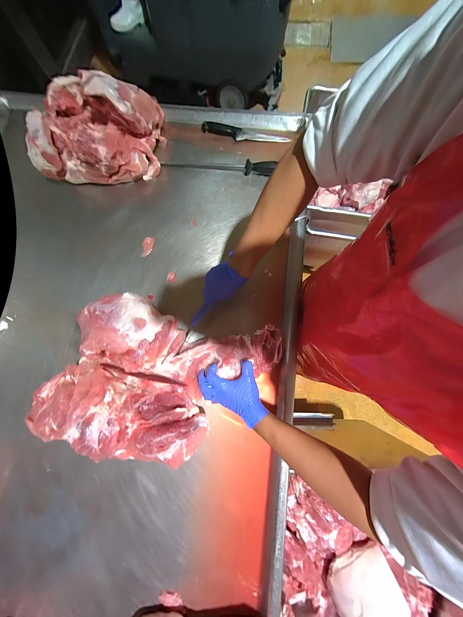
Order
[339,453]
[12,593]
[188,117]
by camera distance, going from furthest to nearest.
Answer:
[188,117]
[12,593]
[339,453]

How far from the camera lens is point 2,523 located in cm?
47.0

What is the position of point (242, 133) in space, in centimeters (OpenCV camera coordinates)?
(3.6, -60.1, 67.5)

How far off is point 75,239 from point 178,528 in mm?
845

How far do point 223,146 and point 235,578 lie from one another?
1.248 meters

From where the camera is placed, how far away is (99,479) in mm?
486

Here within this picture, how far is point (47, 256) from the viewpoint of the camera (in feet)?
1.989

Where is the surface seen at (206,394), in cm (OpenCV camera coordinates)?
(-5.7, 19.7, 45.1)

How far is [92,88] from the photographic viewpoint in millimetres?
505

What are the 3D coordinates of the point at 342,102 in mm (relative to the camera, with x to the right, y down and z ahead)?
(123, -228, 218)

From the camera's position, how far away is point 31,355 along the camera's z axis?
1.878 feet

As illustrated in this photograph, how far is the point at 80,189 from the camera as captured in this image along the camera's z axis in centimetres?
65.4

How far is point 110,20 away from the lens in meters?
1.326

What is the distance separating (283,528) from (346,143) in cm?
72.2

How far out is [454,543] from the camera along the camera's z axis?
7.09 inches

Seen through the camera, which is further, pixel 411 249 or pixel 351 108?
pixel 351 108

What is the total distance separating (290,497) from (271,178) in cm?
106.7

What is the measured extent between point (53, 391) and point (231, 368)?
42.0 centimetres

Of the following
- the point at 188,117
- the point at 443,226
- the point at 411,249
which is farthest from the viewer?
the point at 188,117

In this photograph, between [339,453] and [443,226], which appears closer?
[443,226]

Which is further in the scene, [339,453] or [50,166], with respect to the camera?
[50,166]

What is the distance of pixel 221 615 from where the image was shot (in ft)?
1.412

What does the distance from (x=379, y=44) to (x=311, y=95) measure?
1.049 meters
